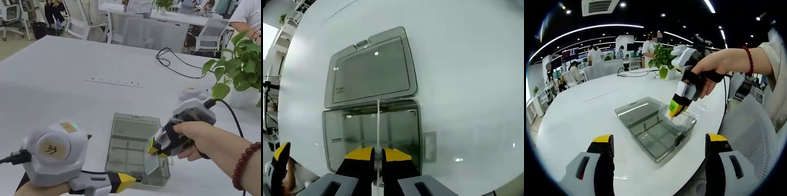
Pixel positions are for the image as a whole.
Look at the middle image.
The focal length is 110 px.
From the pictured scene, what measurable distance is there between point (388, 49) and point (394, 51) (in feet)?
0.039

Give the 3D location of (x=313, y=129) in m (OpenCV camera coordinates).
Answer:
(-0.221, 0.089, 0.248)

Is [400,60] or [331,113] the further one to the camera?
[331,113]

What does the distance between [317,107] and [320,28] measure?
339mm

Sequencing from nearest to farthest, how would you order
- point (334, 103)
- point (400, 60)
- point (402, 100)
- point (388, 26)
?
point (402, 100) < point (400, 60) < point (334, 103) < point (388, 26)

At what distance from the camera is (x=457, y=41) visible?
0.154 metres

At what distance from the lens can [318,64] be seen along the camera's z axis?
10.93 inches

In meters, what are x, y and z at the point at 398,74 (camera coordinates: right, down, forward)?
(0.007, -0.032, 0.153)

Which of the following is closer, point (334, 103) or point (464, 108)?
point (464, 108)

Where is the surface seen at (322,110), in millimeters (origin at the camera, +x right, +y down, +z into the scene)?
(-177, 32, 240)

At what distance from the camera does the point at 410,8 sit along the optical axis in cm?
19.3

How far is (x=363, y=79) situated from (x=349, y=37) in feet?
0.503

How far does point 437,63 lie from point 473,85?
6.8 centimetres

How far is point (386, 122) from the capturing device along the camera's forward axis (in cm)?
17.9

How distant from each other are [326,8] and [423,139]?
0.682 metres

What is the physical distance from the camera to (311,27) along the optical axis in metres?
0.375

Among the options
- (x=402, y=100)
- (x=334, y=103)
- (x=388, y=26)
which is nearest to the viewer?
(x=402, y=100)

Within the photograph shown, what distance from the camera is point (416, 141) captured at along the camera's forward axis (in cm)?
15.9

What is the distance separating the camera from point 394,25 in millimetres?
201

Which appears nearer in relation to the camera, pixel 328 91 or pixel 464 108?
pixel 464 108

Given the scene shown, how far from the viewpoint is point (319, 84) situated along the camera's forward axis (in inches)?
10.15

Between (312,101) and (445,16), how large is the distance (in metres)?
0.395

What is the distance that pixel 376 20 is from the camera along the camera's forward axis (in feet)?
0.721
